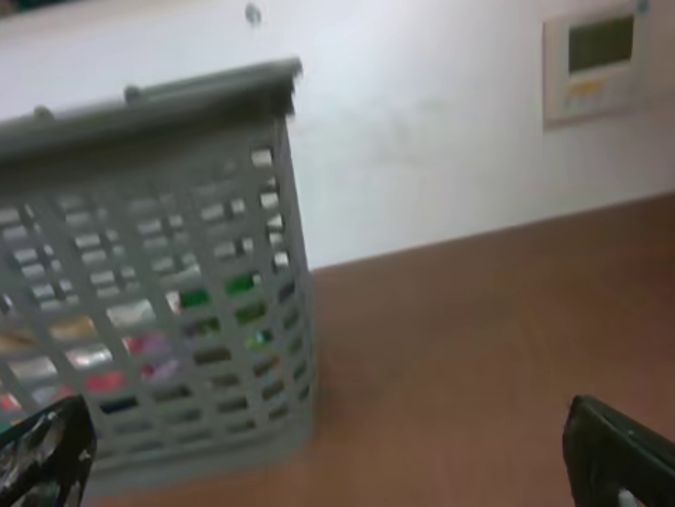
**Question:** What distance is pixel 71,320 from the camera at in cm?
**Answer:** ~27.0 cm

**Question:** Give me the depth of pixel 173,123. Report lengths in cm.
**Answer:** ~20.7 cm

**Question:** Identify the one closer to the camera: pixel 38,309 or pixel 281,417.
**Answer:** pixel 38,309

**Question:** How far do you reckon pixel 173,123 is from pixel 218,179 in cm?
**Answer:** ~4.1 cm

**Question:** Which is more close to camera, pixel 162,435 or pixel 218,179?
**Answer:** pixel 218,179

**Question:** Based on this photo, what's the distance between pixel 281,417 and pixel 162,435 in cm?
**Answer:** ~8.7 cm

